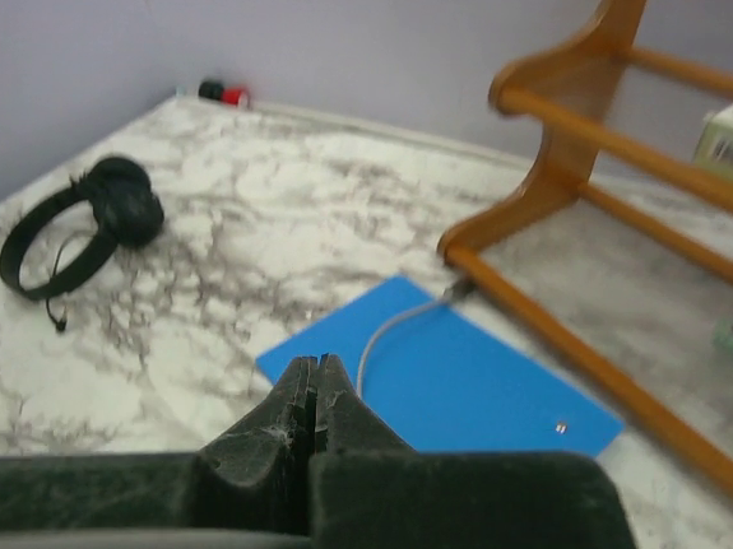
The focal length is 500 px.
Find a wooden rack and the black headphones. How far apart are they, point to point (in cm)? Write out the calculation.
Wooden rack: at (565, 84), depth: about 40.0 cm
Black headphones: at (129, 214), depth: about 50.7 cm
Difference across the image: about 40.6 cm
Depth difference = 50.7 - 40.0 = 10.7 cm
Distance = sqrt(difference across the image^2 + depth difference^2) = sqrt(40.6^2 + 10.7^2) = 42.0 cm
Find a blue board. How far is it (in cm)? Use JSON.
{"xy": [446, 384], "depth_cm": 37.3}
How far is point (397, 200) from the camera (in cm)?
55.9
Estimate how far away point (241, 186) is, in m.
0.606
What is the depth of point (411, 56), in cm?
59.5
